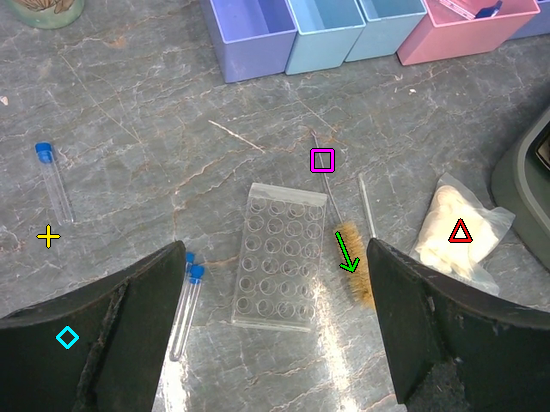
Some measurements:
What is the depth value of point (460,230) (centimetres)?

36.4

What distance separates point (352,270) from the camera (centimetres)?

34.3

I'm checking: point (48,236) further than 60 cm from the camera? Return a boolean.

false

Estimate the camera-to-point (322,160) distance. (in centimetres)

37.9

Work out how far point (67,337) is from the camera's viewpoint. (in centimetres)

6.7

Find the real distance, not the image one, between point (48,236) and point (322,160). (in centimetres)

28.4

